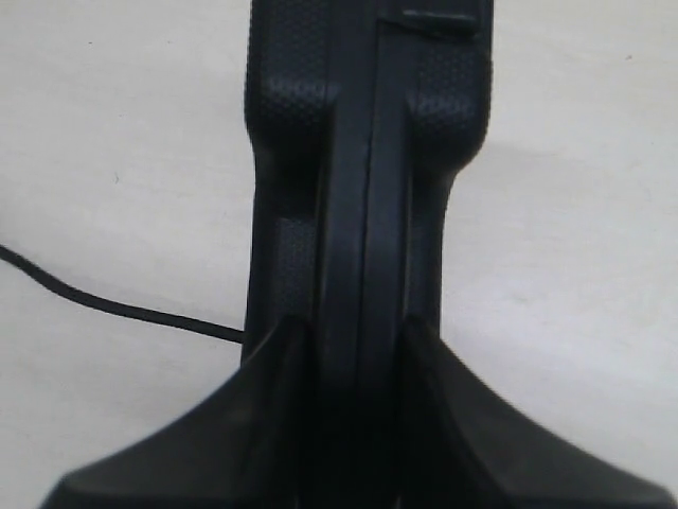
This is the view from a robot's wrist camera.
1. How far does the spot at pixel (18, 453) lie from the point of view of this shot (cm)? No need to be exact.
The camera is 29 centimetres from the spot at pixel (18, 453).
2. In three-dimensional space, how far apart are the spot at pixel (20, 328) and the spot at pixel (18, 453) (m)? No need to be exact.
Around 0.07 metres, point to point.
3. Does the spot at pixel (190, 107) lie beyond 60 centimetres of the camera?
no
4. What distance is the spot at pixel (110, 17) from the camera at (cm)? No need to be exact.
That's 32 centimetres.
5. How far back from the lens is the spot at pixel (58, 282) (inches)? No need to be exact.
Close to 12 inches.
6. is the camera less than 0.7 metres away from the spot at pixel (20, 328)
yes
